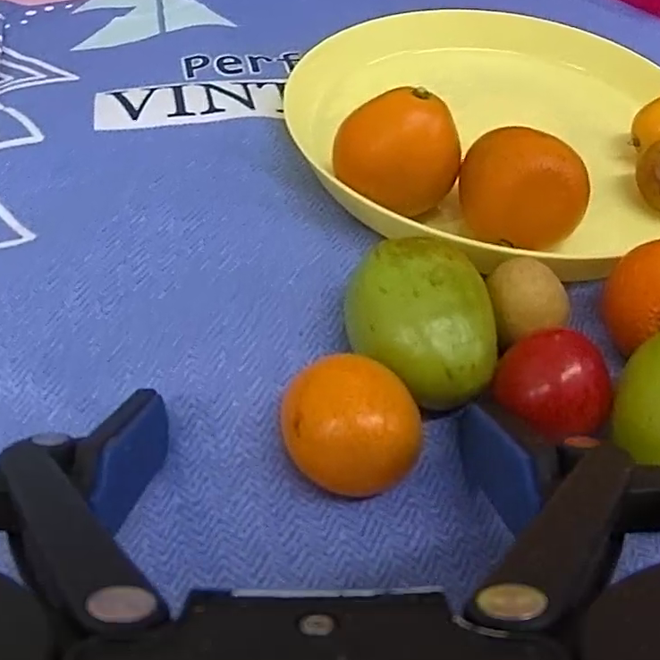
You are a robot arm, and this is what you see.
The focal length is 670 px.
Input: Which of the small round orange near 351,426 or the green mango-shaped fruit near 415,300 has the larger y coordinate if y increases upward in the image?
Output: the green mango-shaped fruit
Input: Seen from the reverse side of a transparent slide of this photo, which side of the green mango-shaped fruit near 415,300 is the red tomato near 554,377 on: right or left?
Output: left
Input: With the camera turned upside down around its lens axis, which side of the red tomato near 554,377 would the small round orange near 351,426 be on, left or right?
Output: right
